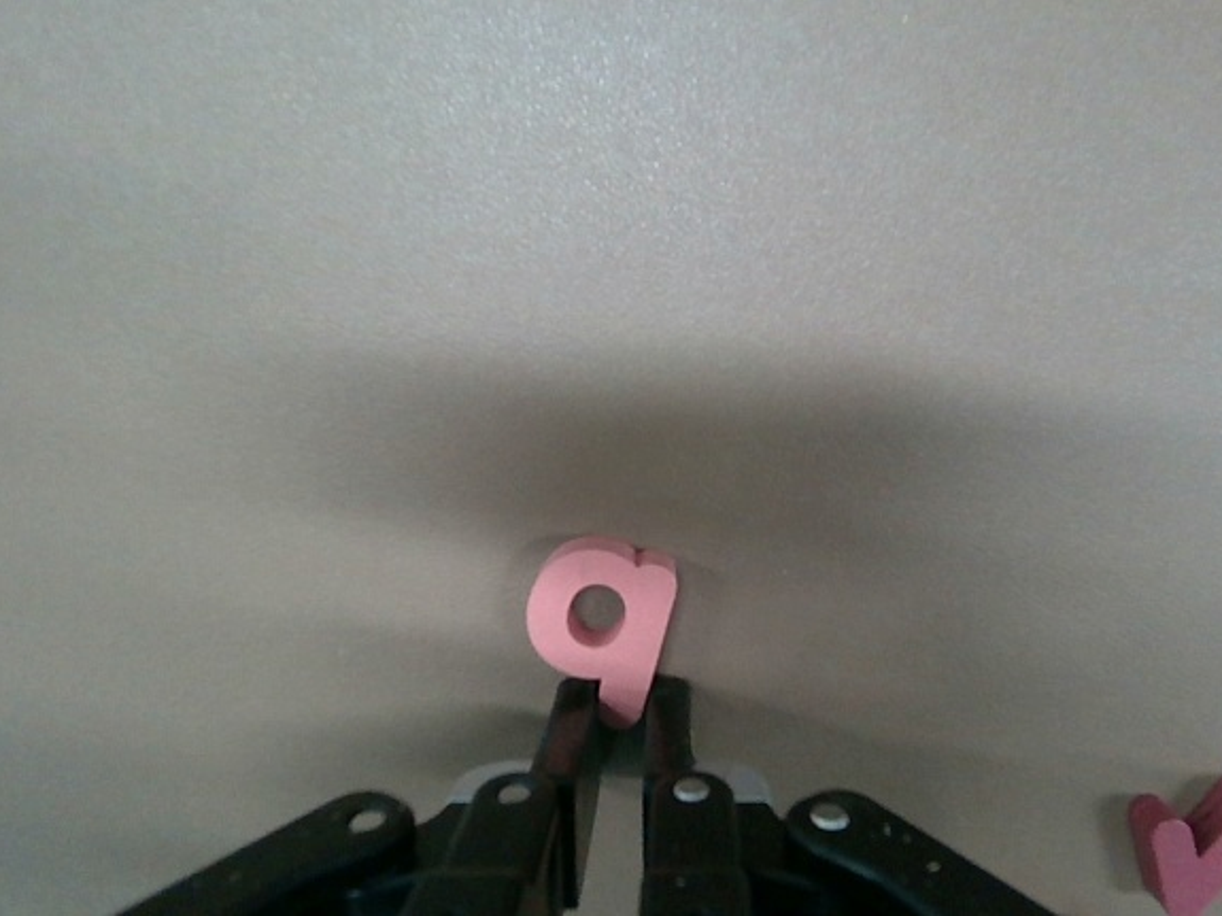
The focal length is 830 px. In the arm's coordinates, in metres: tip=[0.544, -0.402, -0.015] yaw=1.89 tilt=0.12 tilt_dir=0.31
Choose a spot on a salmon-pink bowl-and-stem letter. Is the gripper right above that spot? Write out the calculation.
Salmon-pink bowl-and-stem letter: at (600, 621)
Going straight down, the gripper lands at: (622, 726)
Gap right in the image ≈ -0.002 m
Gap up in the image ≈ 0.026 m
Image right, in the arm's axes = (cos(yaw), sin(yaw)) = (cos(1.89), sin(1.89)) = (-0.314, 0.949)
Image up, in the arm's axes = (-sin(yaw), cos(yaw)) = (-0.949, -0.314)
Move = gap right × image right + gap up × image up = -0.002 × (-0.314, 0.949) + 0.026 × (-0.949, -0.314) = (-0.024, -0.010) m
Goal = tip + move = (0.544, -0.402) + (-0.024, -0.010) = (0.520, -0.412) m
Length of the move = √((-0.024)² + (-0.010)²) = 0.026 m
Lined up (within 0.02 m)? 0.026 ≥ 0.02, so no
